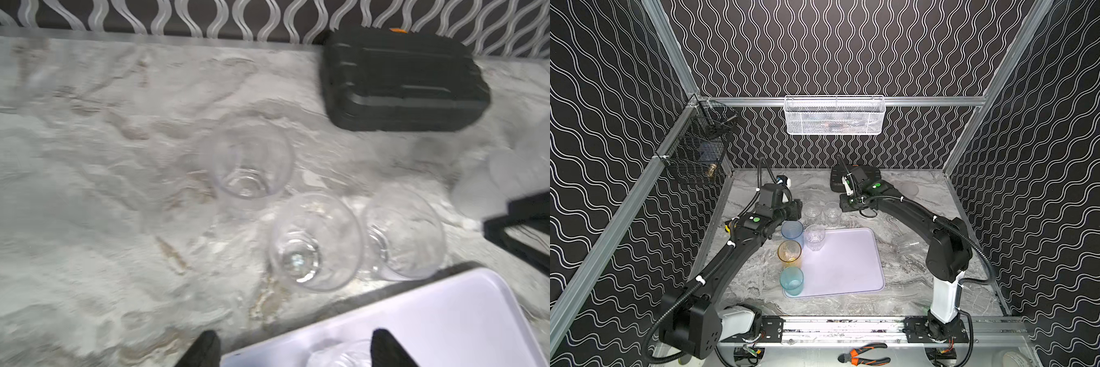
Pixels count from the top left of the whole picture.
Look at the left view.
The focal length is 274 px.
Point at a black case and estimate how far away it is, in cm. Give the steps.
Location: (400, 84)
Endpoints: (404, 131), (406, 31)
Size in the image = √((406 − 404)² + (131 − 31)²) = 100 px
Physical size ≈ 14.2 cm
Depth = focal length × physical size ÷ size in the image = 274 × 14.2 ÷ 100 = 38.9 cm
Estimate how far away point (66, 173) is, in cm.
29.7
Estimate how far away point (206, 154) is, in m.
0.34
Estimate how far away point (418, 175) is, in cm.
40.2
